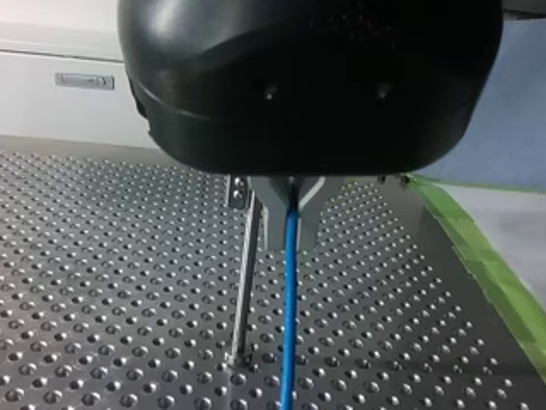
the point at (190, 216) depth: 20 inches.
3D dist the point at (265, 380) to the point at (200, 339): 2 inches.
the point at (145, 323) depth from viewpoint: 13 inches.
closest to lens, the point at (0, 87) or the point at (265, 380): The point at (265, 380).
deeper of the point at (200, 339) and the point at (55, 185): The point at (55, 185).
